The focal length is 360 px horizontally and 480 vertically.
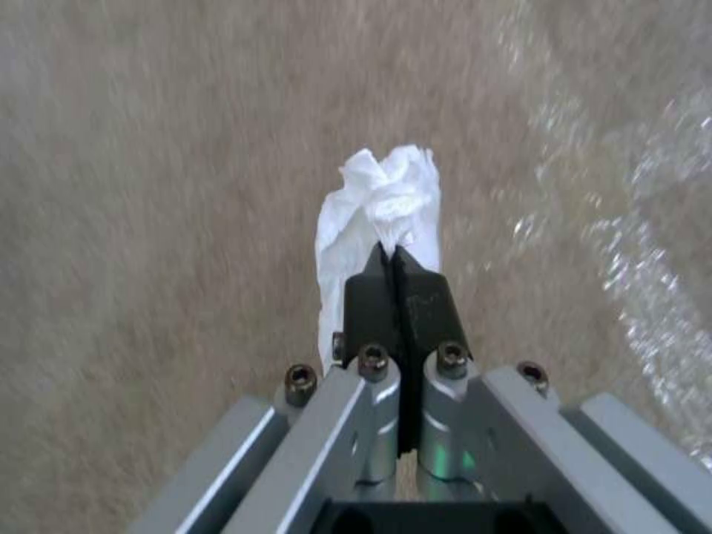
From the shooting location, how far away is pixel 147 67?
0.27m

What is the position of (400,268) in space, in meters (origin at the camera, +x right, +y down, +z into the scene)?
(0.015, 0.000, 0.126)

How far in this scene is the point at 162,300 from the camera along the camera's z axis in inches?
8.56

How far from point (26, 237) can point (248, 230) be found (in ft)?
0.50

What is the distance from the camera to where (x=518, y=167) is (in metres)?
0.23

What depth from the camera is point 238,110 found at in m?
0.25

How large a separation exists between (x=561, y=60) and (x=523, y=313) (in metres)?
0.14

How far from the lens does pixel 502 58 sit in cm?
24.8

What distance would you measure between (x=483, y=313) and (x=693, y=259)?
0.397 feet

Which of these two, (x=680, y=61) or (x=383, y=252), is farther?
(x=680, y=61)

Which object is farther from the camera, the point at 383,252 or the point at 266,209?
the point at 266,209

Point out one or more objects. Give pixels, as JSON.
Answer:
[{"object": "tissue", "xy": [382, 196]}]

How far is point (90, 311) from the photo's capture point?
0.724 feet

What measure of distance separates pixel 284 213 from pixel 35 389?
0.17 meters

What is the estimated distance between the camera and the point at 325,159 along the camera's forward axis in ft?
0.78

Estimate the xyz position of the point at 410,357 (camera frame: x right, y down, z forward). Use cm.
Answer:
(1.5, 1.9, 10.0)

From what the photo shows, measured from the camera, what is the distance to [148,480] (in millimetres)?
191

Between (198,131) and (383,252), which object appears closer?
(383,252)
